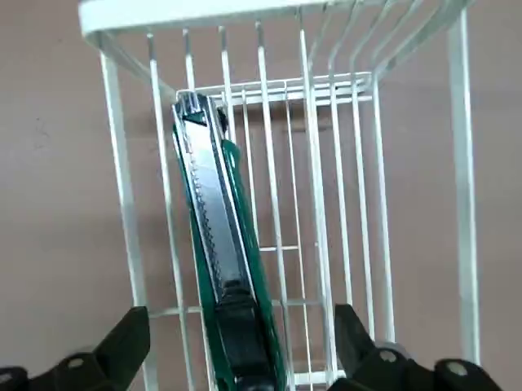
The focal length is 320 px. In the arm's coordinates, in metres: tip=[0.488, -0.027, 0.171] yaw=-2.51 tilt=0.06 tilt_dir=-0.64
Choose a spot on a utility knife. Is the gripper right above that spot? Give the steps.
Utility knife: at (216, 261)
Spot straight below the gripper: (244, 307)
Gap right in the picture ~ -0.013 m
Gap up in the picture ~ 0.022 m
Picture right, in the arm's axes = (cos(yaw), sin(yaw)) = (cos(-2.51), sin(-2.51)) = (-0.807, -0.590)
Picture up, in the arm's axes = (-sin(yaw), cos(yaw)) = (0.590, -0.807)
Move = gap right * picture right + gap up * picture up = -0.013 * (-0.807, -0.590) + 0.022 * (0.590, -0.807) = (0.023, -0.010) m
Goal = tip + move = (0.488, -0.027) + (0.023, -0.010) = (0.511, -0.037) m
Length of the move = sqrt(0.023**2 + (-0.010)**2) = 0.025 m
Lined up (within 0.02 m)? 0.025 >= 0.02, so no
